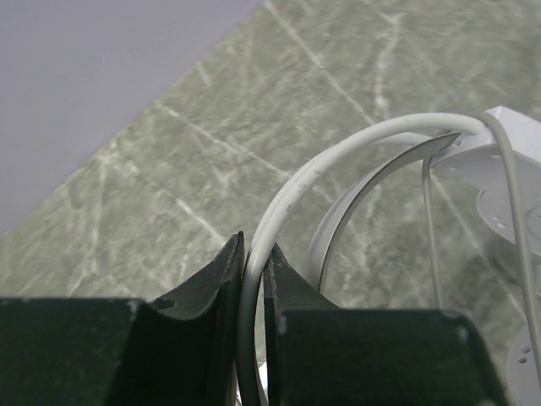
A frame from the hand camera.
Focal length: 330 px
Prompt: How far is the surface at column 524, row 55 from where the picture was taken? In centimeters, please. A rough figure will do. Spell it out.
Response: thirty-nine centimetres

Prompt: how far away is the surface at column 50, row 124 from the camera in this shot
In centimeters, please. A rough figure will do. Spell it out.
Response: forty-four centimetres

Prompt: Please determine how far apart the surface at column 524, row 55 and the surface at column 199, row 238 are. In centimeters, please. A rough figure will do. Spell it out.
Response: forty-five centimetres

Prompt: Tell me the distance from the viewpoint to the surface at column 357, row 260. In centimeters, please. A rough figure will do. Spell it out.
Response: thirty-six centimetres

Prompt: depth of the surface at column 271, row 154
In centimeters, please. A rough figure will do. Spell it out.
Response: forty-three centimetres

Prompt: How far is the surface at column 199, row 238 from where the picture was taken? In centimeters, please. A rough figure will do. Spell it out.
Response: forty-one centimetres

